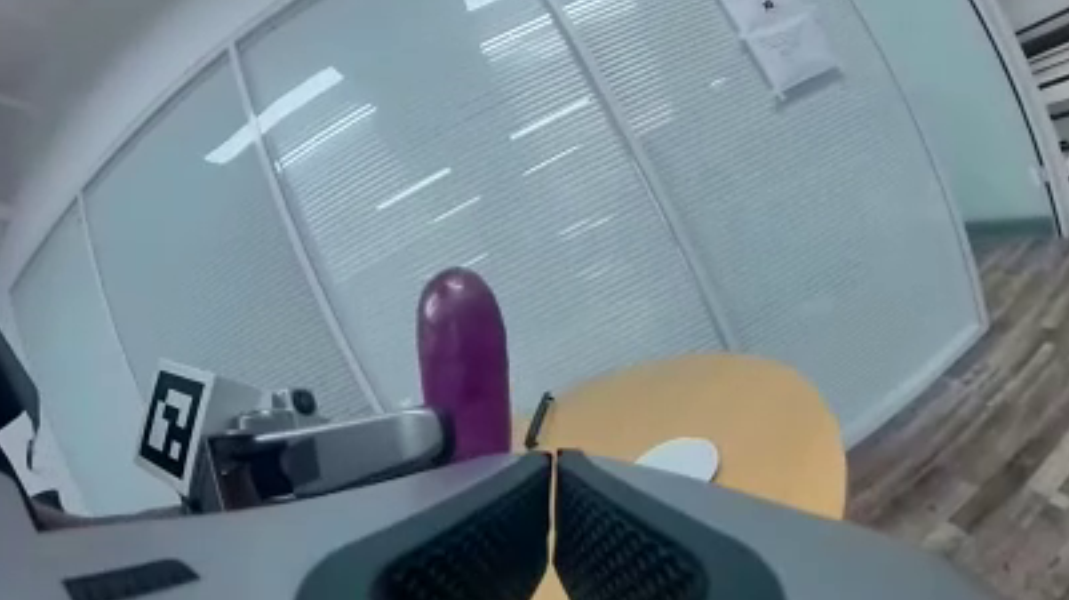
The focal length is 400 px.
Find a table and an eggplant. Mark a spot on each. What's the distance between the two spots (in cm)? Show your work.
Table: pixel (750, 414), depth ~ 59.5 cm
Eggplant: pixel (465, 358), depth ~ 18.4 cm
Offset in the image plane ~ 40.6 cm
Depth offset = 59.5 - 18.4 = 41.1 cm
Straight-line distance = sqrt(offset in the image plane**2 + depth offset**2) = sqrt(40.6**2 + 41.1**2) = 57.8 cm
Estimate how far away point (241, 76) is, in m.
1.16
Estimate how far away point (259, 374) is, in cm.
117.6
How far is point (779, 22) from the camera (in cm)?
120.1
